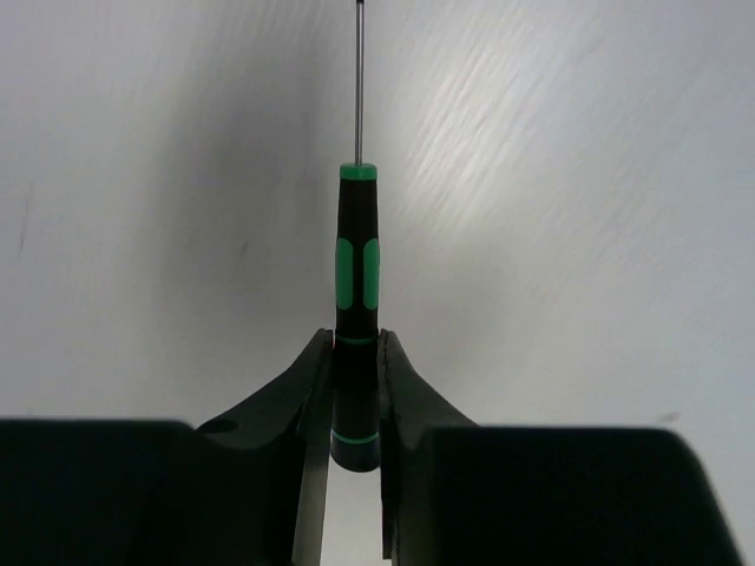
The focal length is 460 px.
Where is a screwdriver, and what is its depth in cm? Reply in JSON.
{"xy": [355, 448], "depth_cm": 13.9}
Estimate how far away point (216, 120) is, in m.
0.18
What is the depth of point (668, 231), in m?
0.20
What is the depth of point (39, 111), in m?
0.18
